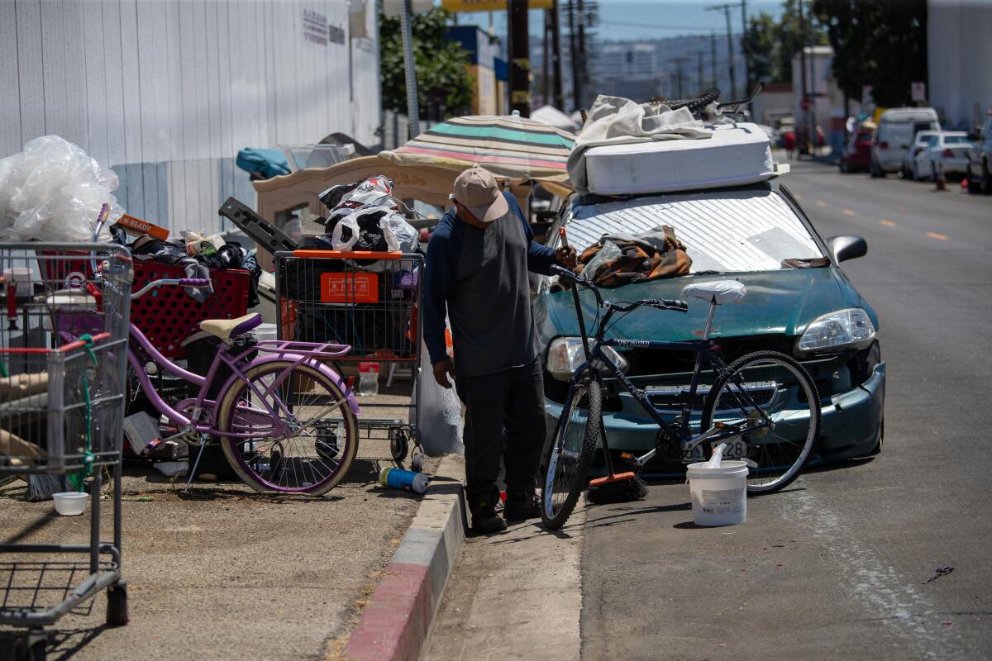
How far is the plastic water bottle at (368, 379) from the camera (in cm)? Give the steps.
Edge pixels: (369, 362), (368, 396)
True size ~ 25.4 cm
Size in the image = sqrt((369 - 368)**2 + (396 - 362)**2) = 34 px
Focal length ~ 1250 px
Depth = focal length * true size / size in the image = 1250 * 25.4 / 34 = 933.8 cm
